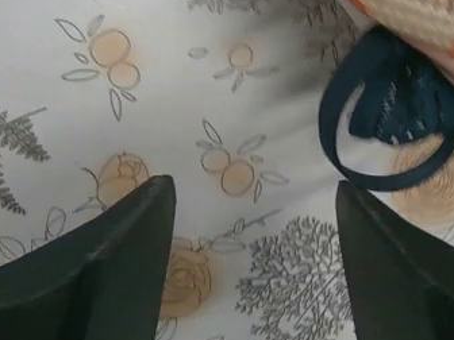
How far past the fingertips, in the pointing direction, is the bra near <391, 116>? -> 1.2 centimeters
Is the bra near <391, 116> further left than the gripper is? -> Nope
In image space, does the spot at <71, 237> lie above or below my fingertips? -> Below
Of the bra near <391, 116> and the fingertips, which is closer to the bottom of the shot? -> The fingertips
